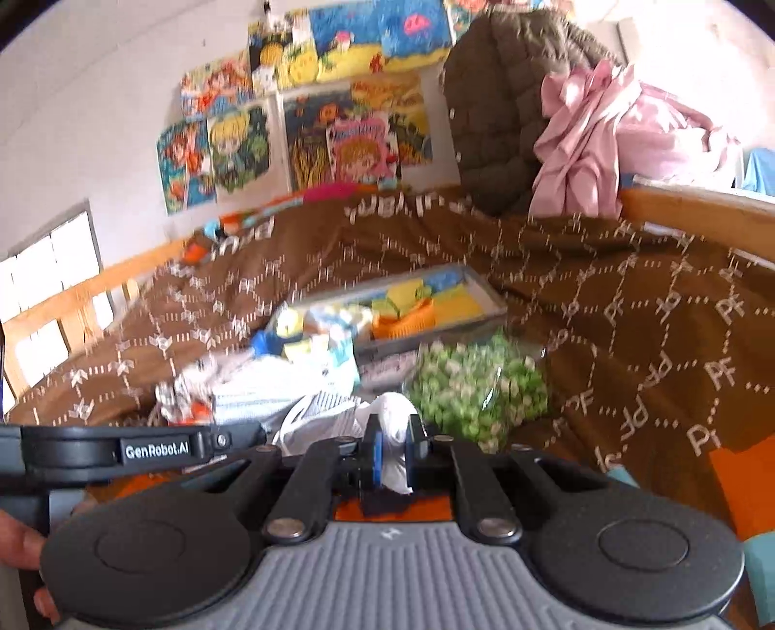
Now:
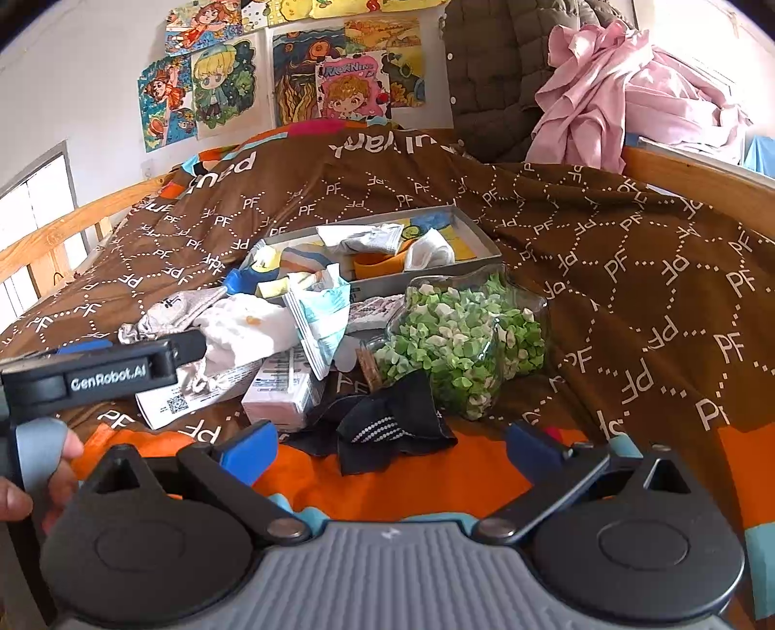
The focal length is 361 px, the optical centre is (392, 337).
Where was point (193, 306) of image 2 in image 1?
[224, 367]
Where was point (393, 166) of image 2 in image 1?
[405, 228]
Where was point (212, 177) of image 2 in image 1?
[233, 243]
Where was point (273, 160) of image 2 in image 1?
[291, 226]
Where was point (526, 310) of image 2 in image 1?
[527, 360]
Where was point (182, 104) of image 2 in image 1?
[200, 169]
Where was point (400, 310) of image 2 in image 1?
[414, 369]
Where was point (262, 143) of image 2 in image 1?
[280, 209]
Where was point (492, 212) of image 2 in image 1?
[499, 267]
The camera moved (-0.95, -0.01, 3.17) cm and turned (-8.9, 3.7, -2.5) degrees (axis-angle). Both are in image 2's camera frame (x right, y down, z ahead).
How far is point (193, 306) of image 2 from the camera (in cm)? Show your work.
Match in image 1: (224, 367)
Lens distortion: too large to triangulate
Estimated depth ≈ 33.1 cm
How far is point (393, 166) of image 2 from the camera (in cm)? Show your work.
Match in image 1: (405, 228)
Lens distortion: too large to triangulate
Estimated depth ≈ 69.4 cm
